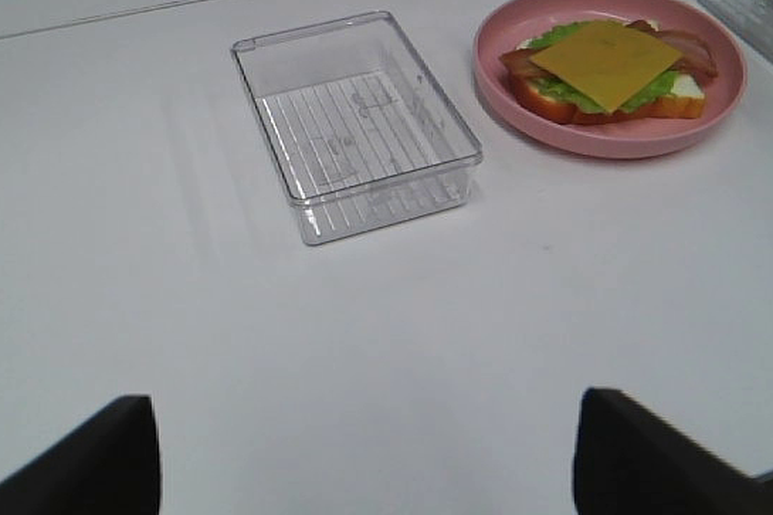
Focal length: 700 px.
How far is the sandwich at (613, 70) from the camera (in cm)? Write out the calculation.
Actual span: about 16.2 cm
Edges: (508, 77), (714, 65)
Span in the image = sqrt((714 - 508)^2 + (77 - 65)^2) = 206 px
Distance = focal length * actual span / span in the image = 700 * 16.2 / 206 = 55.0 cm
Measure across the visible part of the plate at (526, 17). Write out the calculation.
Actual span: about 20.5 cm
Edges: (474, 71), (746, 71)
Span in the image = 746 - 474 = 272 px
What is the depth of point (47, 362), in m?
0.416
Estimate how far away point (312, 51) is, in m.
0.572
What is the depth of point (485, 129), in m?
0.548
